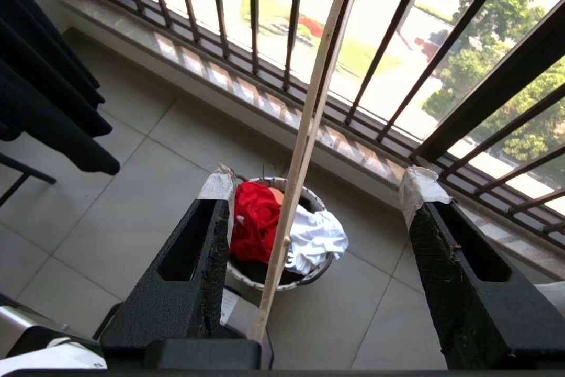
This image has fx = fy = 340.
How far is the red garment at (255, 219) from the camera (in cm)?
104.2
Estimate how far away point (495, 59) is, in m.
0.770
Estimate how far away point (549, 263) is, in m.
1.146
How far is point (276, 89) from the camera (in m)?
1.227
